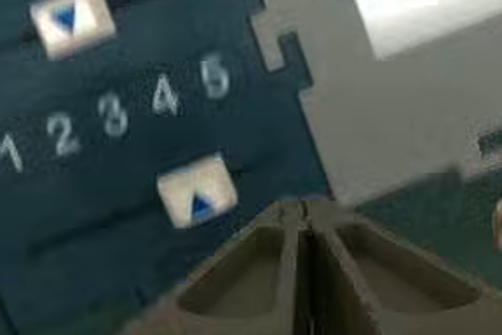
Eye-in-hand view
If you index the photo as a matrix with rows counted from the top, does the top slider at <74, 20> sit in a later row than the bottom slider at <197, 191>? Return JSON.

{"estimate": "no"}

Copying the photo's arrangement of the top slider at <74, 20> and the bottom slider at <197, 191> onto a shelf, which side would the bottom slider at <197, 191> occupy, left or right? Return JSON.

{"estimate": "right"}

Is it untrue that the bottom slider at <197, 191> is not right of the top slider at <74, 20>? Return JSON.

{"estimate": "yes"}

